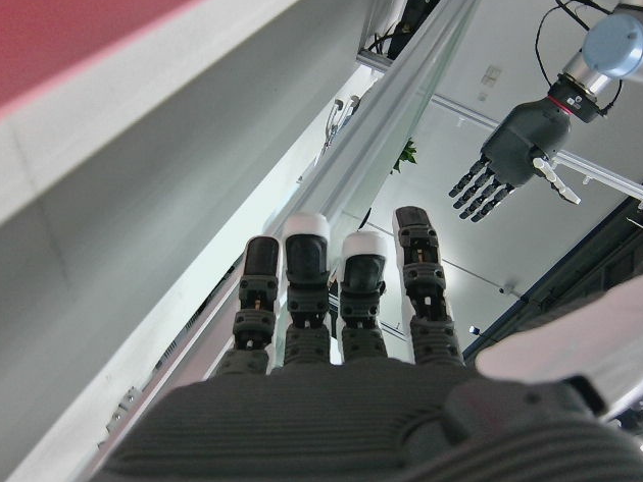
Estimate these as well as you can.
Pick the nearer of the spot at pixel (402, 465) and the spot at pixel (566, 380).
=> The spot at pixel (402, 465)
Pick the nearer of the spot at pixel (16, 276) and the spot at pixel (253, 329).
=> The spot at pixel (253, 329)
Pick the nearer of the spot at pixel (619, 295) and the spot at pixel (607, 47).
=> The spot at pixel (619, 295)
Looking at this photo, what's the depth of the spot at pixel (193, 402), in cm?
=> About 9.3 centimeters
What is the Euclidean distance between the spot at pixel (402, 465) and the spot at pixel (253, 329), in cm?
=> About 10.6 centimeters
